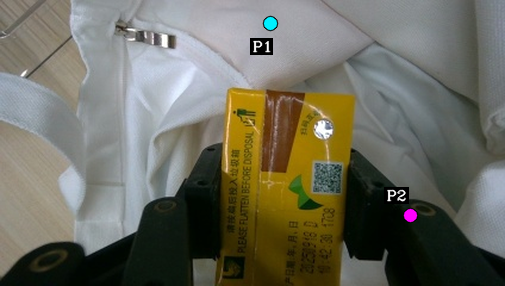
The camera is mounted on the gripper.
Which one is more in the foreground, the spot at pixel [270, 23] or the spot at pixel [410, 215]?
spot at pixel [410, 215]
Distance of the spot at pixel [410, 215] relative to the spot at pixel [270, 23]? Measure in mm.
121
